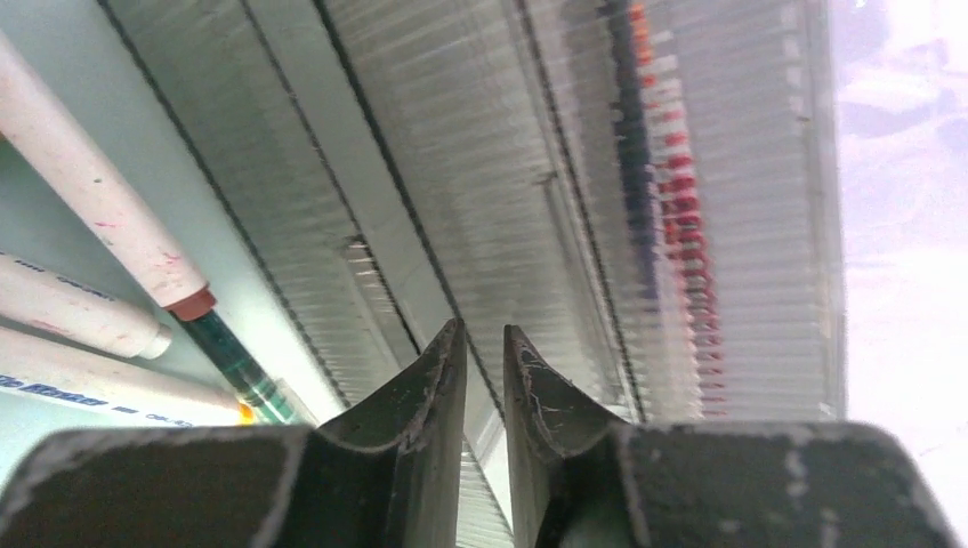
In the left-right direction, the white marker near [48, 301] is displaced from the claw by 9.5 centimetres left.
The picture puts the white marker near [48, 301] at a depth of 10.7 centimetres.
